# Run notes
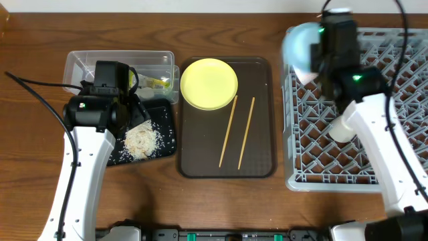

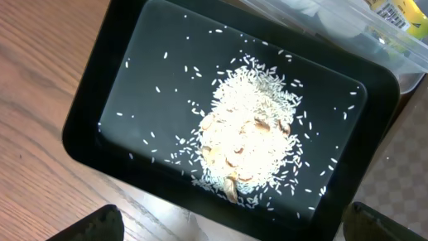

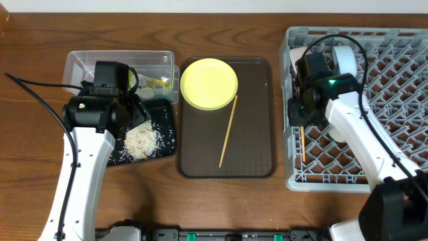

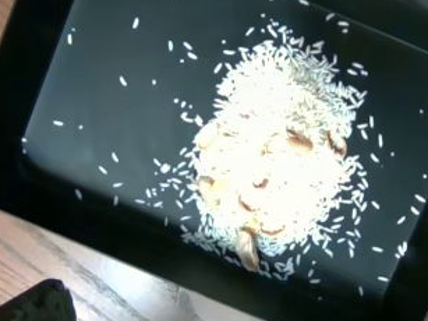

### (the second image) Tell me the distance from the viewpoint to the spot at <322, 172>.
273 millimetres

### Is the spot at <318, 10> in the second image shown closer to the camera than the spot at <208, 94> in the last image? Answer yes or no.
yes

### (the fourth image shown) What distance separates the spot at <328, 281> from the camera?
284 millimetres

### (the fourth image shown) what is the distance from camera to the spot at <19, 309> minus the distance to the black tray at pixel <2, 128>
-198 millimetres

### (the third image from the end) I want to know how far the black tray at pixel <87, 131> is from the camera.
286 millimetres

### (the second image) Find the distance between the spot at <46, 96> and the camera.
304 millimetres

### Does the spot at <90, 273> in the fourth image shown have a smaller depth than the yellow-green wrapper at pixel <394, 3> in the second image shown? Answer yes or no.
no

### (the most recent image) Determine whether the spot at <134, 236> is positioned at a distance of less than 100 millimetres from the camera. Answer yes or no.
no

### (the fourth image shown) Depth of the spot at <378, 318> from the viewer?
276 millimetres

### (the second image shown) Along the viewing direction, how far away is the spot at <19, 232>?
314 millimetres

